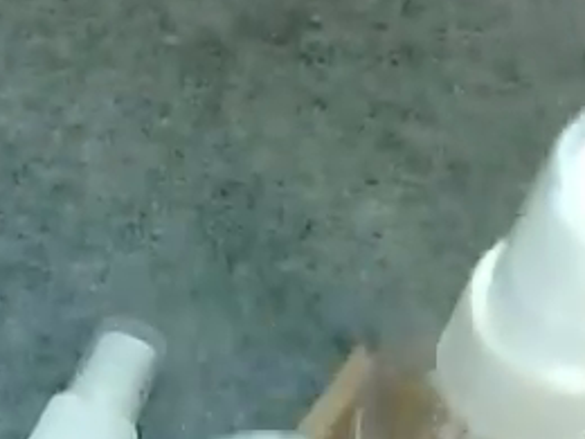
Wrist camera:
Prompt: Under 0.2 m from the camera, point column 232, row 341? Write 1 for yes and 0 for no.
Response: 0

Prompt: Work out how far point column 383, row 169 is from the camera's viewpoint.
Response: Somewhere near 28.1 cm.

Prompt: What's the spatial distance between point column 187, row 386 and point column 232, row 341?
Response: That's roughly 1.6 cm.

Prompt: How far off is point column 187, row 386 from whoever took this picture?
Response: The camera is 24.0 cm from point column 187, row 386.

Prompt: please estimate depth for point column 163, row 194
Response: I'd estimate 27.3 cm.

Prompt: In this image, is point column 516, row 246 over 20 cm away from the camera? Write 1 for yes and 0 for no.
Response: 0

